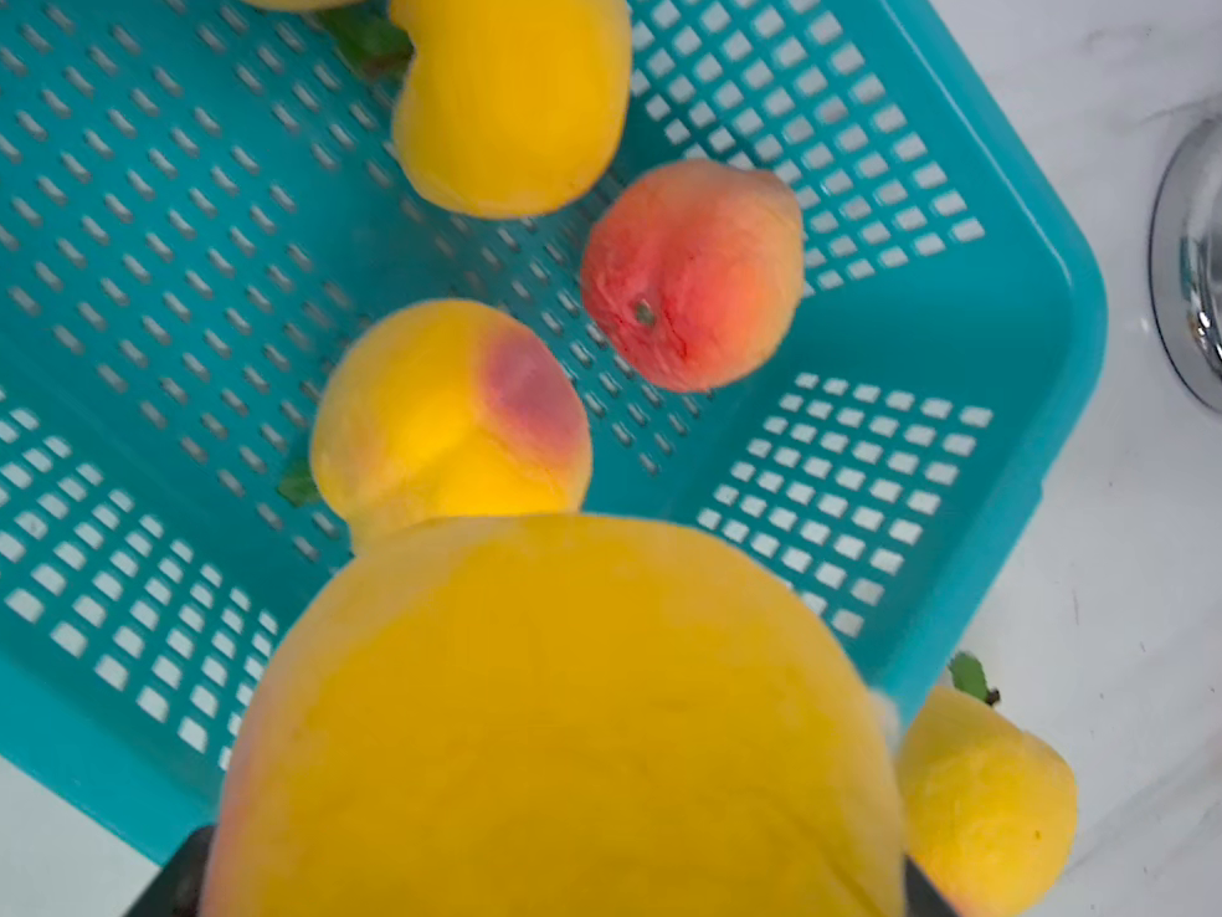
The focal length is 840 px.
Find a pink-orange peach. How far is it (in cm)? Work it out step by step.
Pixel: (691, 276)
Endpoints: (583, 275), (802, 275)
Apparent size = 802 − 583 = 219 px
Actual size ≈ 6.5 cm
Depth = focal length × actual size / apparent size = 840 × 6.5 / 219 = 24.9 cm
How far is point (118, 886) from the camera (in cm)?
25.2
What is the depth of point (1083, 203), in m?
0.397
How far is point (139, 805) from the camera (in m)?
0.158
